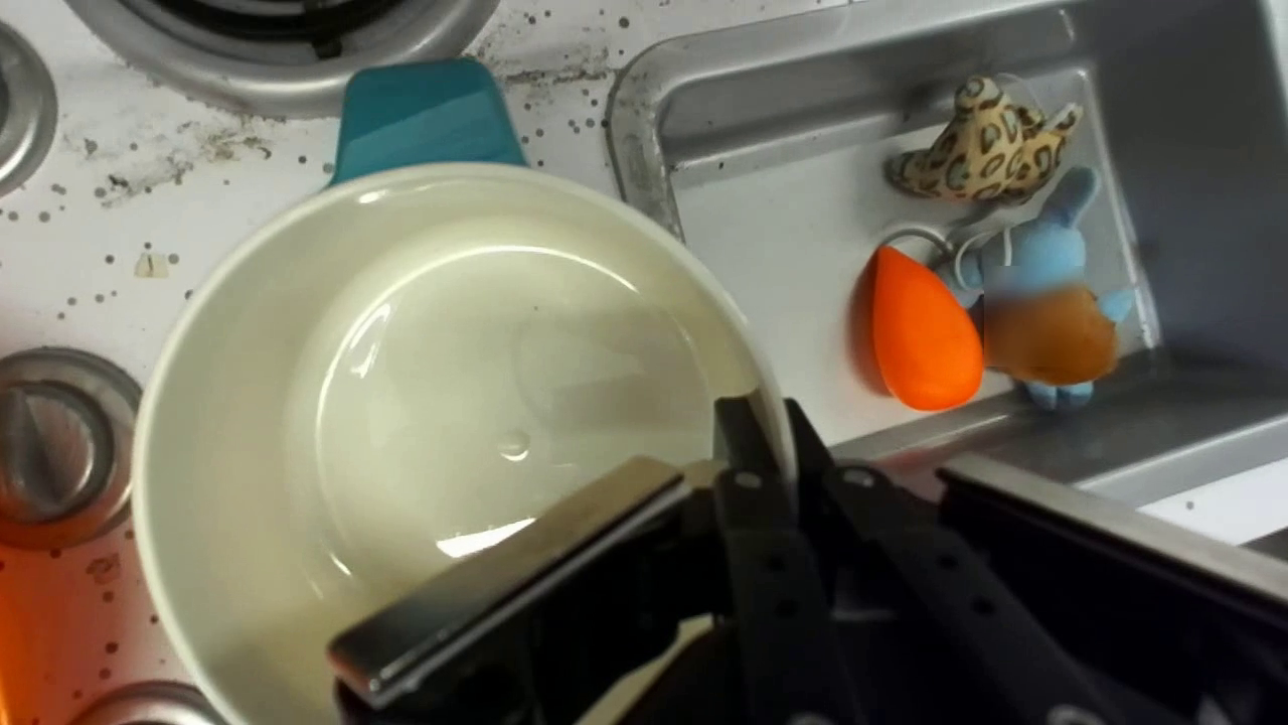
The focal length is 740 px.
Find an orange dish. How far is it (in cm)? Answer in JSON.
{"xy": [928, 345], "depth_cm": 29.7}
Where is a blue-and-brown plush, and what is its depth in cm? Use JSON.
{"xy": [1049, 333], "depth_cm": 29.4}
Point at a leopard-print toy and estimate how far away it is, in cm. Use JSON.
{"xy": [990, 162], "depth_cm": 28.4}
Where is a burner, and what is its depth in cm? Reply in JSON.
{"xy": [262, 56], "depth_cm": 19.9}
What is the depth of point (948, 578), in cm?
9.0
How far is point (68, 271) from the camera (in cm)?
20.1
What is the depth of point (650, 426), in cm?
17.7
